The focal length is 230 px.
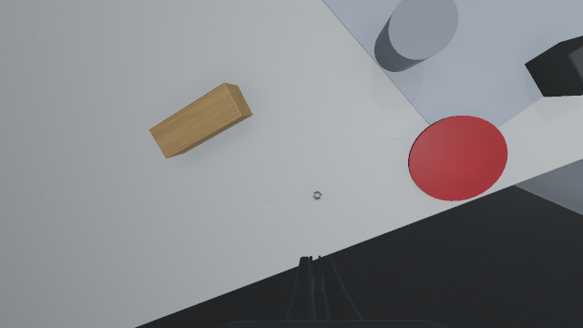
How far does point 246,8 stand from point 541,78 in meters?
0.295

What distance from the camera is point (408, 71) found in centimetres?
23.4

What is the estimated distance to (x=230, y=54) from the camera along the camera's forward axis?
263 millimetres

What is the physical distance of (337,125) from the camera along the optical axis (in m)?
0.261

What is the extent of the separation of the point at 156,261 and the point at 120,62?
294 millimetres

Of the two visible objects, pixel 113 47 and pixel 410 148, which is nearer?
pixel 410 148

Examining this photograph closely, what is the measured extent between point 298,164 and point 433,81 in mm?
167

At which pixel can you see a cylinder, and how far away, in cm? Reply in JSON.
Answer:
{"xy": [415, 33], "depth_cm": 17.0}

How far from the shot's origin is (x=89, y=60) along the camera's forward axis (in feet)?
0.974

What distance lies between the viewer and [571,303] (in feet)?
3.541

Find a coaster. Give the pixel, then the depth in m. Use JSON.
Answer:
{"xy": [457, 158], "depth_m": 0.241}

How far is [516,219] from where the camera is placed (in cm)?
103.3

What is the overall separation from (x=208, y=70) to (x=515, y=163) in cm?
35.4

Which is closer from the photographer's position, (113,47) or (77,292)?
(113,47)

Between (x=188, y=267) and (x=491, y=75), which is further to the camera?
(x=188, y=267)

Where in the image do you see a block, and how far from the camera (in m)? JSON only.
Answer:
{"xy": [201, 120], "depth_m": 0.250}

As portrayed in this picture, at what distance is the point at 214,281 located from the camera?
349 mm

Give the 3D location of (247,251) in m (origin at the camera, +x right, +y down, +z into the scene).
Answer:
(-0.063, 0.124, 0.325)

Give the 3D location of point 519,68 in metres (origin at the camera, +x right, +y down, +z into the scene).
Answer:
(0.217, -0.091, 0.216)

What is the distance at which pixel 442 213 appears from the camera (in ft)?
3.563
